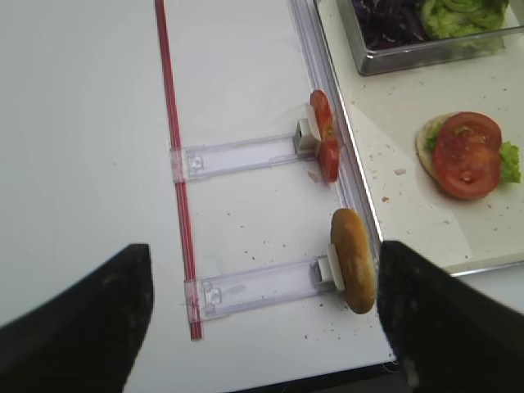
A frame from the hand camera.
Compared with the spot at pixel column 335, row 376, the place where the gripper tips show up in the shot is higher.
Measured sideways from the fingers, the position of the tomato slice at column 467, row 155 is 200 millimeters to the right.
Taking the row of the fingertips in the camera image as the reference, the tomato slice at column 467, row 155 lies above it.
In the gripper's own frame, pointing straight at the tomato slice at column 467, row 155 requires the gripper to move down.
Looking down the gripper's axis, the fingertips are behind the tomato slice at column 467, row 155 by 268 millimeters.
